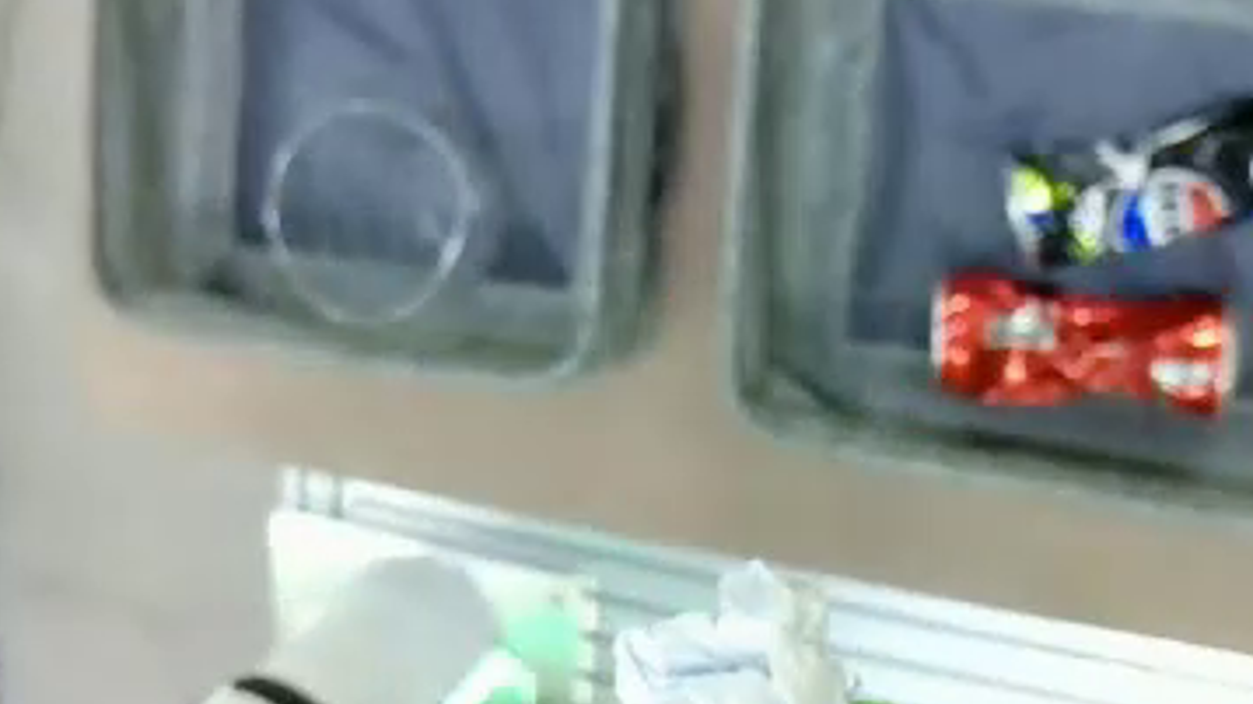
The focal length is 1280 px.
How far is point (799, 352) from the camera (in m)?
0.569
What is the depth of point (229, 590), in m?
1.922
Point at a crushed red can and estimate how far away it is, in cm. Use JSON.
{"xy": [1020, 344], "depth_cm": 51.2}
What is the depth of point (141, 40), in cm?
58.1
